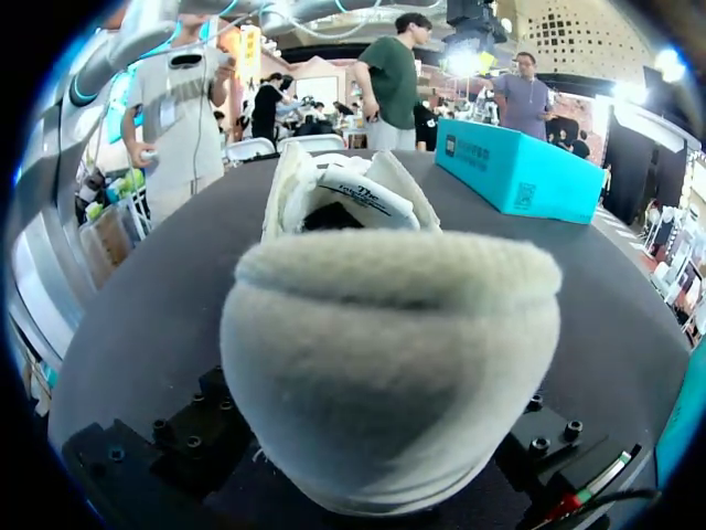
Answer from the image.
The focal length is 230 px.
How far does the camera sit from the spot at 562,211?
Roughly 32.7 cm
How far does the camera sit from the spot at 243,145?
Roughly 136.3 cm
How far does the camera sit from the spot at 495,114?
Roughly 290.4 cm
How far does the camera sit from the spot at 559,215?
Roughly 33.2 cm
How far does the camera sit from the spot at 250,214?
Roughly 31.4 cm
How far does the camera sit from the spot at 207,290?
Roughly 18.3 cm
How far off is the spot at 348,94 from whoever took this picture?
Roughly 379.1 cm
